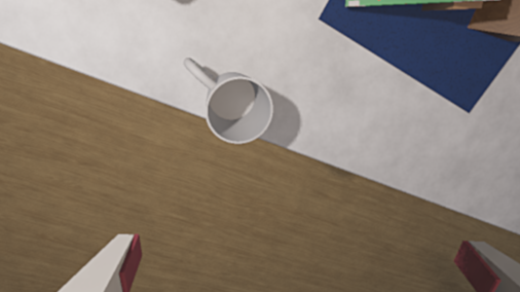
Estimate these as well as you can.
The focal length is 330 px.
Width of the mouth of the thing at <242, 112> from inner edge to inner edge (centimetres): 6.6
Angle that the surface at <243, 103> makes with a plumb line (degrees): 90
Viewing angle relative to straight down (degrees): 23
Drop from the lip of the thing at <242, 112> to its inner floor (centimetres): 7.1
